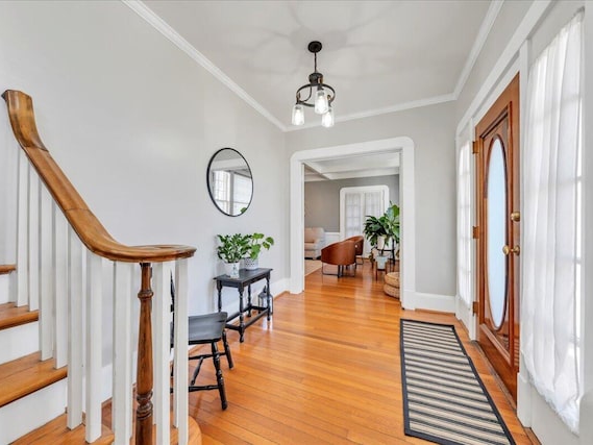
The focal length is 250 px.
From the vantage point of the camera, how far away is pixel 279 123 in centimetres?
376

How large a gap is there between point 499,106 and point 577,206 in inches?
45.0

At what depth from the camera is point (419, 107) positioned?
3174 millimetres

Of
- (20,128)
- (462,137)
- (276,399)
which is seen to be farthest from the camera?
(462,137)

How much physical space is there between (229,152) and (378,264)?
371 centimetres

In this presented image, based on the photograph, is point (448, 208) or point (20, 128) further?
point (448, 208)

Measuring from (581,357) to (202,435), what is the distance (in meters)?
1.75

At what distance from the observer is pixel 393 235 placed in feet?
14.7

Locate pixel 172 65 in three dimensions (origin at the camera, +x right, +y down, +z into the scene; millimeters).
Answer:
(-1034, -1311, 2069)

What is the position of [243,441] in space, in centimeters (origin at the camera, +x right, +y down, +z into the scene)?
(-28, 115, 130)

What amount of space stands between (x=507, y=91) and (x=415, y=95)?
1548 mm

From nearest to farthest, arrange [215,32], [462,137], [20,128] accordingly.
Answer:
[20,128] → [215,32] → [462,137]

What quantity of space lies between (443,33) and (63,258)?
298 centimetres

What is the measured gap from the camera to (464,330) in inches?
100

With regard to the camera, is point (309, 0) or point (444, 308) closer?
point (309, 0)

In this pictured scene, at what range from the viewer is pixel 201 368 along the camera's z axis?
1946 millimetres

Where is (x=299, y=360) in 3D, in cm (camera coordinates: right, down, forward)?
(3, 113, 204)

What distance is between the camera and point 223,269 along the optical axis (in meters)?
2.64

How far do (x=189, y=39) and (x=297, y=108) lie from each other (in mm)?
1105

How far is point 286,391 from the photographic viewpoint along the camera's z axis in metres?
1.67

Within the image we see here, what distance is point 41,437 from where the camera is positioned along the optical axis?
910mm

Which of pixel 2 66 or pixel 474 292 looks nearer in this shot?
pixel 2 66

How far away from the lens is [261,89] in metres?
2.90
